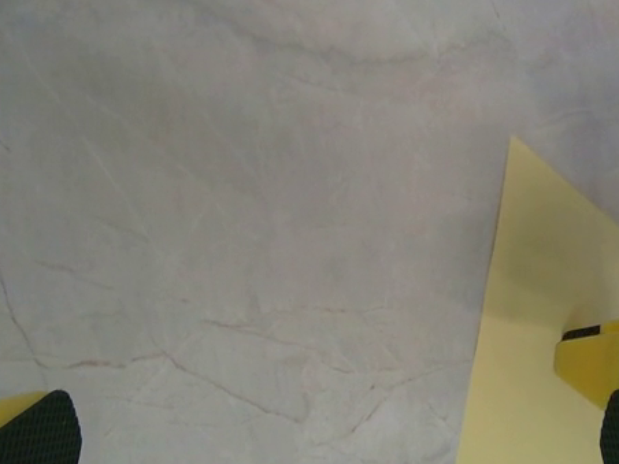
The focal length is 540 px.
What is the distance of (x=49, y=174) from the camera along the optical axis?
0.155m

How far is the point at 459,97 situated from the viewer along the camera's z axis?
27.2cm

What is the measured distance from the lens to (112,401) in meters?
0.161

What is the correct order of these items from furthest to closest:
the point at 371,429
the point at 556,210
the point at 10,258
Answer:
1. the point at 556,210
2. the point at 371,429
3. the point at 10,258

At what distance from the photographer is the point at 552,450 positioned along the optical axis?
0.302 m

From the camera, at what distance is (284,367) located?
7.79 inches

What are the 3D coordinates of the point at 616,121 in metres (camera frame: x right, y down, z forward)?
(0.230, -0.083, 0.387)

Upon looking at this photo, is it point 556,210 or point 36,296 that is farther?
point 556,210

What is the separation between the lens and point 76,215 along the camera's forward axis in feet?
0.520

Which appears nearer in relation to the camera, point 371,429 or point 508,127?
point 371,429

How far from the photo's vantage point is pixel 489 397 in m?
0.270

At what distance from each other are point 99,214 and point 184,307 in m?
0.040

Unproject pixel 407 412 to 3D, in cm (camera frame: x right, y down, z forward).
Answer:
(4.3, 7.9, 23.4)

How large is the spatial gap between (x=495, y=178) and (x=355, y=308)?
121mm

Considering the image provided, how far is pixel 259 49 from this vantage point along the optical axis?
7.90 inches

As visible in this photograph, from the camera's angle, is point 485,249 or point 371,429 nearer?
point 371,429

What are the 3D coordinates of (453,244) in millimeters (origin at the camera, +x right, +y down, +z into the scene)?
(71, 6, 261)

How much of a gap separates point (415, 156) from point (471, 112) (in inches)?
2.11

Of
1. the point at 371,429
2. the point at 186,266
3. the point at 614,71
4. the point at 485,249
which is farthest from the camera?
the point at 614,71

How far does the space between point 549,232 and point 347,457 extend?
0.189 meters

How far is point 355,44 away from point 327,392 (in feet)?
0.477

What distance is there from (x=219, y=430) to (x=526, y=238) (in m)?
0.204

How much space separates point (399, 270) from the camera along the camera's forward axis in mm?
237
